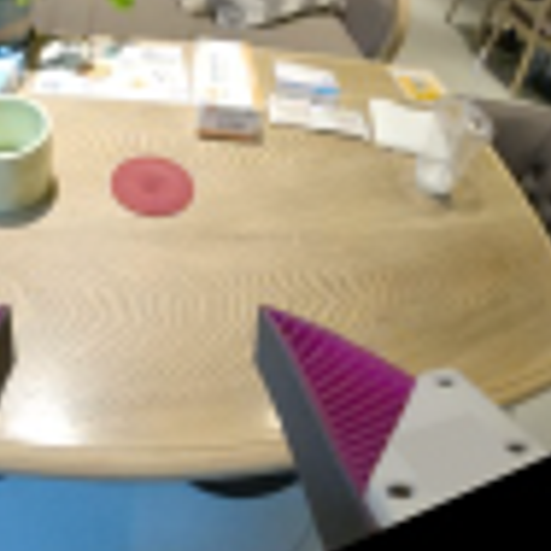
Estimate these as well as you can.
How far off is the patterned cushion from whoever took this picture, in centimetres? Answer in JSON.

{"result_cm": null}

Let me check the distance from pixel (466,360) to pixel (436,73). Use centimetres. Answer in JSON.

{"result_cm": 243.7}

Quick one: depth of the flat red coaster, in centimetres? Answer in JSON.

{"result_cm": 53.8}

